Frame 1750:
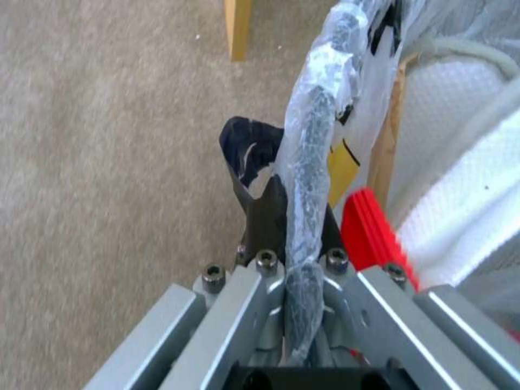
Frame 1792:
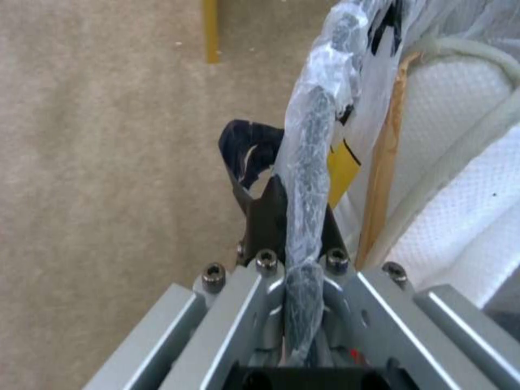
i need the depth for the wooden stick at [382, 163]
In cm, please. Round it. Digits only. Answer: 16
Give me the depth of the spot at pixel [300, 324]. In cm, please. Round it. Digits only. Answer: 10
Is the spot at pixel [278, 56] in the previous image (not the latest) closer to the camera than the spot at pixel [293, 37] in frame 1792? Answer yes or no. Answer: yes
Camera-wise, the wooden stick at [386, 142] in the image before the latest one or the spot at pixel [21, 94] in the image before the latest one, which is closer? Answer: wooden stick at [386, 142] in the image before the latest one
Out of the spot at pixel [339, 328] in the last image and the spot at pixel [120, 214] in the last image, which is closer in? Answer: spot at pixel [339, 328] in the last image
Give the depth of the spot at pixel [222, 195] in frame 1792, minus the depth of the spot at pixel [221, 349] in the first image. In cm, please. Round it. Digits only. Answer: 40
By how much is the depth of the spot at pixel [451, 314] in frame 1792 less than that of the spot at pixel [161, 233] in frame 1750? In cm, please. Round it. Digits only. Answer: 31
